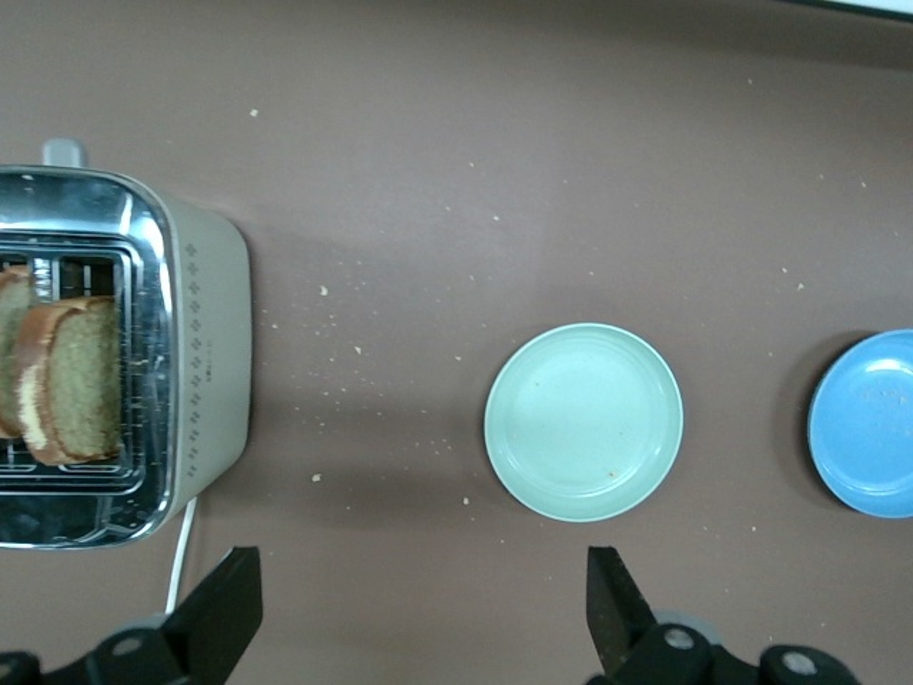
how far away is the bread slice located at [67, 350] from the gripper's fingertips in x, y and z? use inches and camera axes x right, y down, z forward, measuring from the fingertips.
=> (-8.9, -2.4, 6.5)
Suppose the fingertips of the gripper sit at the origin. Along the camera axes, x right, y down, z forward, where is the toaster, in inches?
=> (-8.7, -5.3, 7.1)
